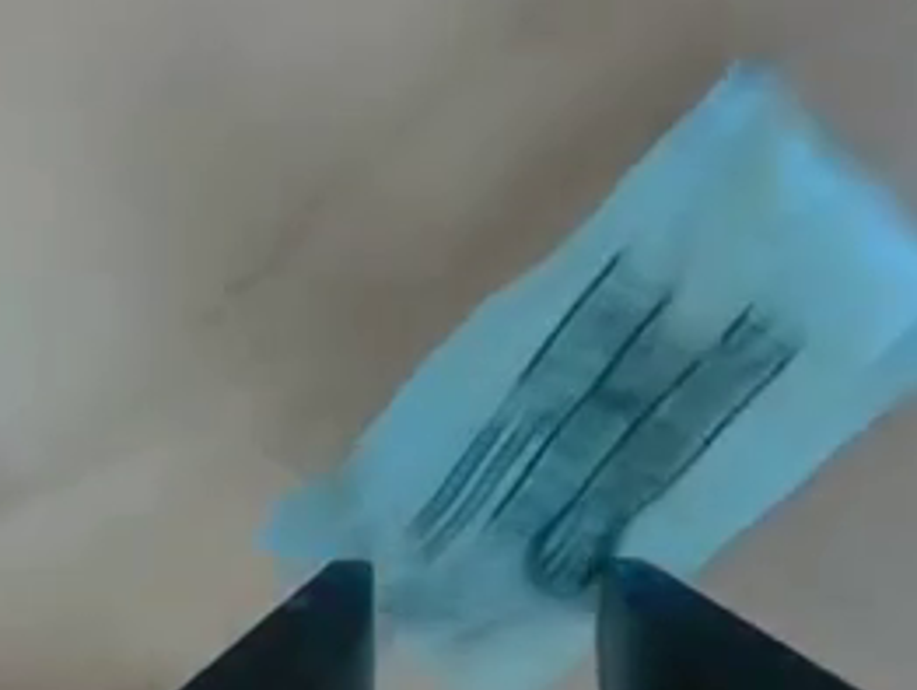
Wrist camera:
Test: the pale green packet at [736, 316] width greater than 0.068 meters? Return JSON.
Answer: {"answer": false}
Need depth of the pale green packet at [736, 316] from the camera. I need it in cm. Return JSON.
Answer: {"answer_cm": 9.5}
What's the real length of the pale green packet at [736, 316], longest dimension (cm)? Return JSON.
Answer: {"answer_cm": 5.9}
